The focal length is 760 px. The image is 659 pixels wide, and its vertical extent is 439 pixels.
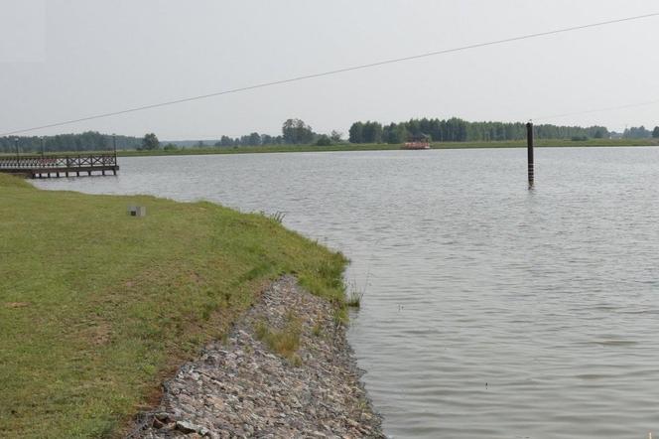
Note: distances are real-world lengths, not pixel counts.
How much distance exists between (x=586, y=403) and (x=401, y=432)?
3499mm

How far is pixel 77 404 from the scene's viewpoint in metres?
9.46

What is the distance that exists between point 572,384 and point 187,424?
26.2ft

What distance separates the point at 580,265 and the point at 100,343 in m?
19.9

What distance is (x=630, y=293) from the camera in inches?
877

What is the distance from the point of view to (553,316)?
19.7m

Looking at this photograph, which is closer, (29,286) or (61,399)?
(61,399)

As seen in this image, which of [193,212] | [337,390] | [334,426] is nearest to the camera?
[334,426]

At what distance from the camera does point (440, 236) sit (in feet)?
119

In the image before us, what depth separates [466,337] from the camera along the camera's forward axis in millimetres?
17812

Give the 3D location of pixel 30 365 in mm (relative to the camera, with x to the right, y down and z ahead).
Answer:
(-4246, 2063, 10812)

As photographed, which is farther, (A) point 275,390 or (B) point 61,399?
(A) point 275,390

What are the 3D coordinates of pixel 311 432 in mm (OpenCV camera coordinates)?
(-257, 2975, 10648)

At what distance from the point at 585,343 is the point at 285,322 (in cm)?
675

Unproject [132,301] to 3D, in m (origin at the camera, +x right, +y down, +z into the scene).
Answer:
(-3.76, 1.56, 14.53)

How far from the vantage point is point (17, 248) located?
61.5ft

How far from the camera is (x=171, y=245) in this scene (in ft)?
68.3

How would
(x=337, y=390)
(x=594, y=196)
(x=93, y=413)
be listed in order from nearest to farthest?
(x=93, y=413) → (x=337, y=390) → (x=594, y=196)

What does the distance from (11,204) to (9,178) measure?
2594cm

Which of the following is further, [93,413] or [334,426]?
[334,426]

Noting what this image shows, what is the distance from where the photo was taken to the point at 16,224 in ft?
74.7

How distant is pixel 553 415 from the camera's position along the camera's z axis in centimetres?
1268

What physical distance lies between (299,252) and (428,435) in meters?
14.1
